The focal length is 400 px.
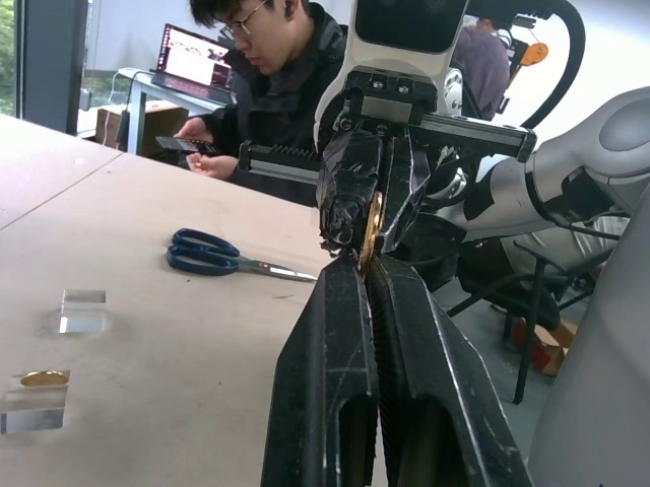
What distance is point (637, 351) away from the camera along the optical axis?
8.05 inches

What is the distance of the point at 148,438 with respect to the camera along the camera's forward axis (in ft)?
0.784

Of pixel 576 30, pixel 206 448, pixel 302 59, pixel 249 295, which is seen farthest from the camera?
pixel 302 59

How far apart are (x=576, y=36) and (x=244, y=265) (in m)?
0.355

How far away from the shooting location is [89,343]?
0.286 metres

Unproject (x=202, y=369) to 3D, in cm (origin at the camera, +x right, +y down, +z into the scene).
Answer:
(-9.1, 9.6, 30.0)

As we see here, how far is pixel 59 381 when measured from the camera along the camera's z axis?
0.229m

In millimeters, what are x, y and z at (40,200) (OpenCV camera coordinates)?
(-307, -45, 429)

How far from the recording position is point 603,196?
0.887 feet

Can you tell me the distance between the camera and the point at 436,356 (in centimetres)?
6.1

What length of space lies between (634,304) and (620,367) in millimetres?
35

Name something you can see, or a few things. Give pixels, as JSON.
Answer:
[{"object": "clear holder", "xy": [30, 407]}]

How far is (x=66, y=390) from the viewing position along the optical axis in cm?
23.2

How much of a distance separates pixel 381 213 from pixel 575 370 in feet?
0.717

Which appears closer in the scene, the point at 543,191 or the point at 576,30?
the point at 576,30

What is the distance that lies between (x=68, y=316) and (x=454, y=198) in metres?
0.298

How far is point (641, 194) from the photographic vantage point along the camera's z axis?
243 millimetres
